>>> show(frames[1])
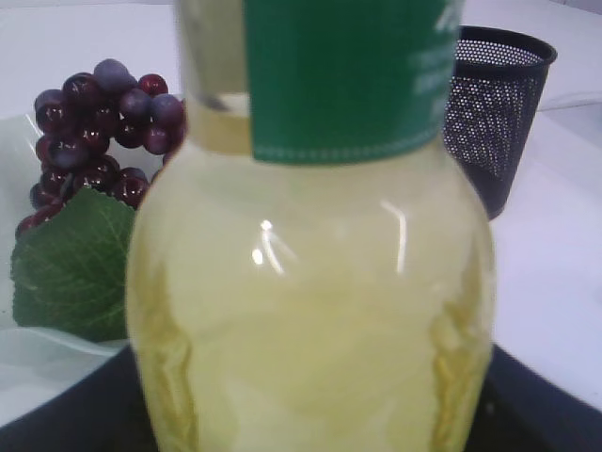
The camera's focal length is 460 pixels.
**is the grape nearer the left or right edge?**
left

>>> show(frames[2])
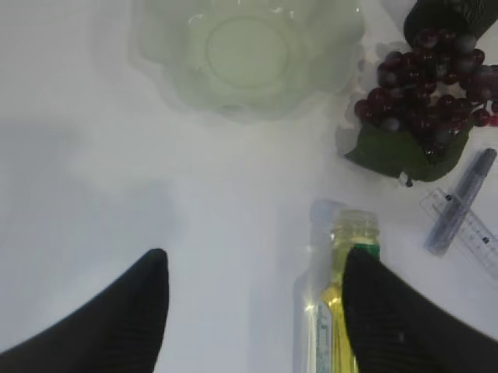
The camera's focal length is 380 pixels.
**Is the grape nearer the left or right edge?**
right

